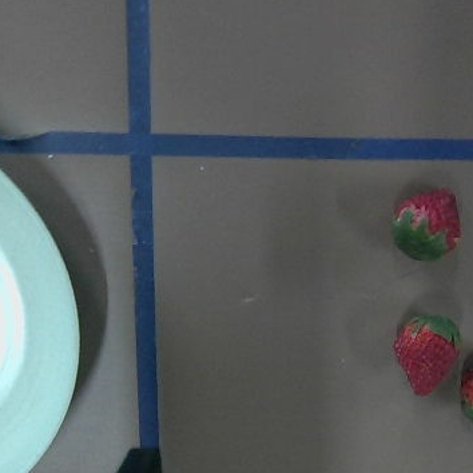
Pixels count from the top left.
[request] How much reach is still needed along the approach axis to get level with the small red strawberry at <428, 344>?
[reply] ~5.6 inches.
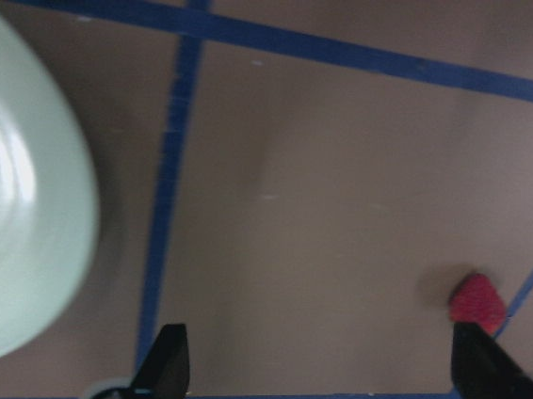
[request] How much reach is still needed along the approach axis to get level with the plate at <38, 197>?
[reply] ~1.4 inches.
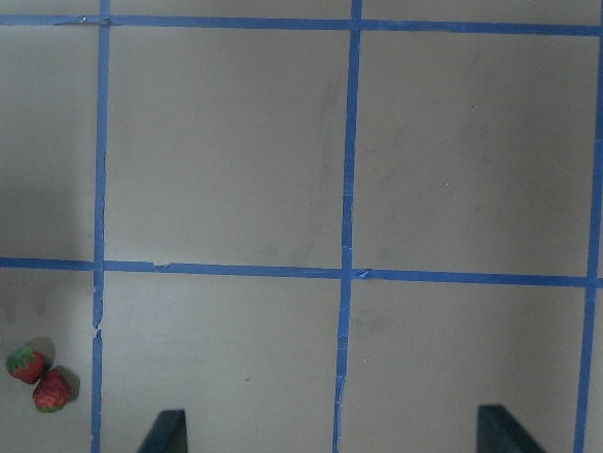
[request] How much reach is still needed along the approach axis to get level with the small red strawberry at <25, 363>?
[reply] ~11.5 inches.
